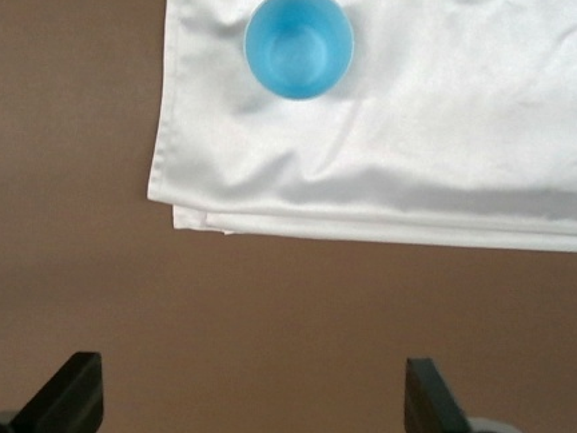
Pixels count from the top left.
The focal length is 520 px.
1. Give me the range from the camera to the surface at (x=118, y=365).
48.6 centimetres
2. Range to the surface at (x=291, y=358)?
48.4 centimetres
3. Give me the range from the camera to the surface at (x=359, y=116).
43.8 centimetres
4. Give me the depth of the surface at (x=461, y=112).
43.8 centimetres
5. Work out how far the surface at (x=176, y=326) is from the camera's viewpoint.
47.8 centimetres
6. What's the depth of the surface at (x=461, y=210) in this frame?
45.1 centimetres
